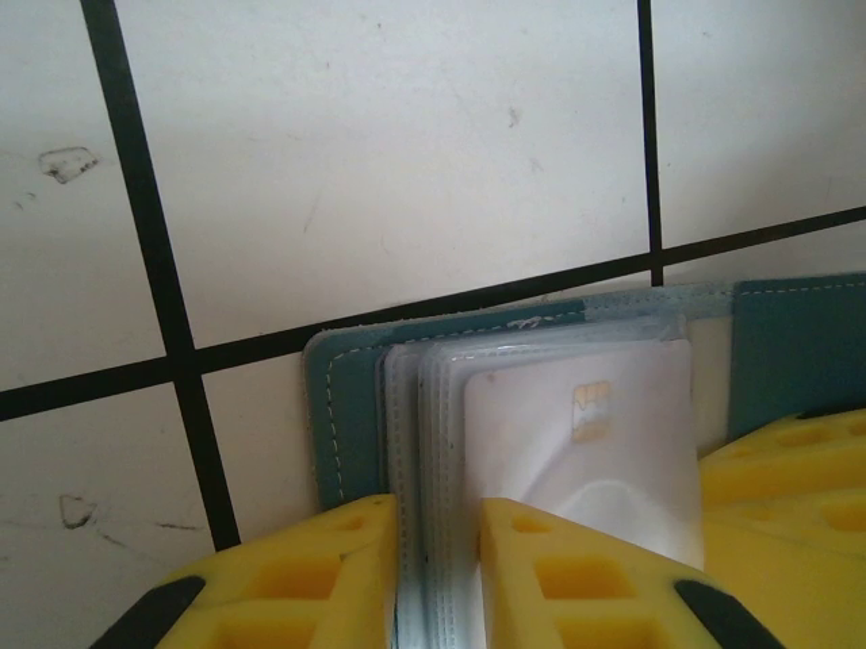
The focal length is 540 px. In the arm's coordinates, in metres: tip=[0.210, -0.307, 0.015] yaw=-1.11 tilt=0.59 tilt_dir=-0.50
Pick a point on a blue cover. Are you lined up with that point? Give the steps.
Blue cover: pixel (345, 421)
Where the gripper would land: (438, 522)
Offset right in the image ≈ -0.014 m
Offset up in the image ≈ 0.019 m
Image right, in the arm's axes = (cos(yaw), sin(yaw)) = (cos(-1.11), sin(-1.11)) = (0.445, -0.896)
Image up, in the arm's axes = (-sin(yaw), cos(yaw)) = (0.896, 0.445)
Move = offset right × image right + offset up × image up = -0.014 × (0.445, -0.896) + 0.019 × (0.896, 0.445) = (0.011, 0.021) m
New position = tip + move = (0.210, -0.307) + (0.011, 0.021) = (0.221, -0.286) m
Distance to move = √(0.011² + 0.021²) = 0.024 m
Lined up (within 0.02 m)? 0.024 ≥ 0.02, so no
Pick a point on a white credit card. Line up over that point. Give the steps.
White credit card: pixel (582, 433)
Where the gripper would land: (438, 522)
Offset right in the image ≈ 0.028 m
Offset up in the image ≈ 0.014 m
Image right, in the arm's axes = (cos(yaw), sin(yaw)) = (cos(-1.11), sin(-1.11)) = (0.445, -0.896)
Image up, in the arm's axes = (-sin(yaw), cos(yaw)) = (0.896, 0.445)
Move = offset right × image right + offset up × image up = 0.028 × (0.445, -0.896) + 0.014 × (0.896, 0.445) = (0.025, -0.019) m
New position = tip + move = (0.210, -0.307) + (0.025, -0.019) = (0.235, -0.326) m
Distance to move = √(0.025² + (-0.019)²) = 0.031 m
Lined up before moving (within 0.02 m)? 0.031 ≥ 0.02, so no
